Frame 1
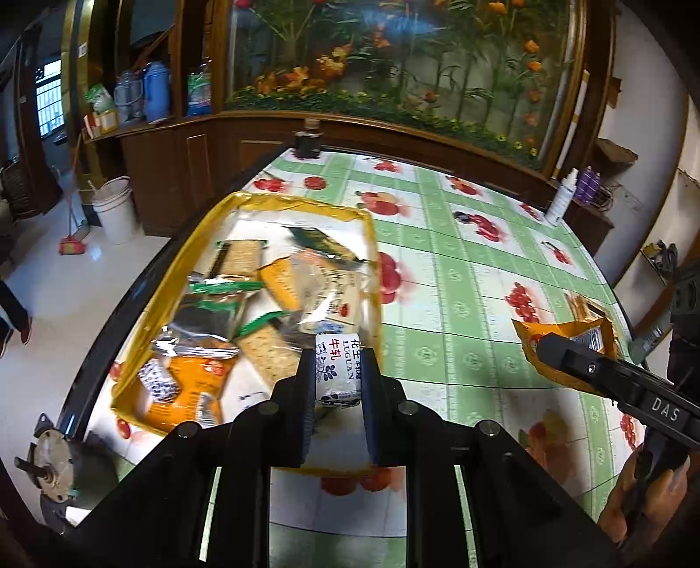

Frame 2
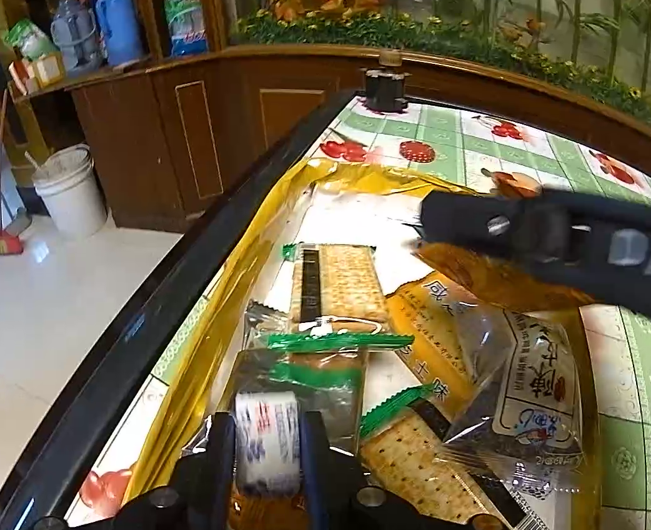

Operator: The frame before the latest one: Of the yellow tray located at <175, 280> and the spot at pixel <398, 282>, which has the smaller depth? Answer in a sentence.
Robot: That would be the yellow tray located at <175, 280>.
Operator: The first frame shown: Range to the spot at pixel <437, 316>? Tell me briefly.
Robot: Somewhere near 275 mm.
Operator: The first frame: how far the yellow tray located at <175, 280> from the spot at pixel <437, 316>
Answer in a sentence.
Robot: My estimate is 265 mm.
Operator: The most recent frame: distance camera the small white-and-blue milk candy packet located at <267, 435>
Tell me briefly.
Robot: About 110 mm from the camera.
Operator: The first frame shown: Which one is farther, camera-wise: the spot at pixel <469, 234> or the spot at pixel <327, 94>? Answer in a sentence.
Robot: The spot at pixel <327, 94>, it's more distant.
